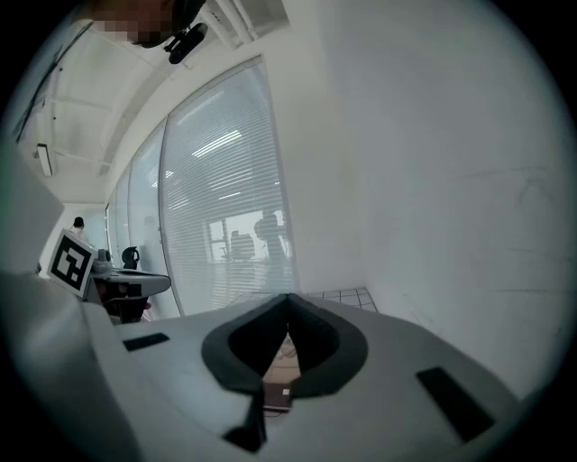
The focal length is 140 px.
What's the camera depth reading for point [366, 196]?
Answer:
It's about 36.4 cm away.
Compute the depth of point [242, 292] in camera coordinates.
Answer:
Roughly 69.0 cm.
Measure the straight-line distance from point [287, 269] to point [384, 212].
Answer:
They're about 47.3 cm apart.
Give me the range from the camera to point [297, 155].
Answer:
Close to 54.6 cm.
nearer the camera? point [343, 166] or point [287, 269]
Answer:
Closer: point [343, 166]
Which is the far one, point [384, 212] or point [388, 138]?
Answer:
My answer is point [384, 212].
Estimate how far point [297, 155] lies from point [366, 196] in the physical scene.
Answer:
About 34.5 cm, straight-line.
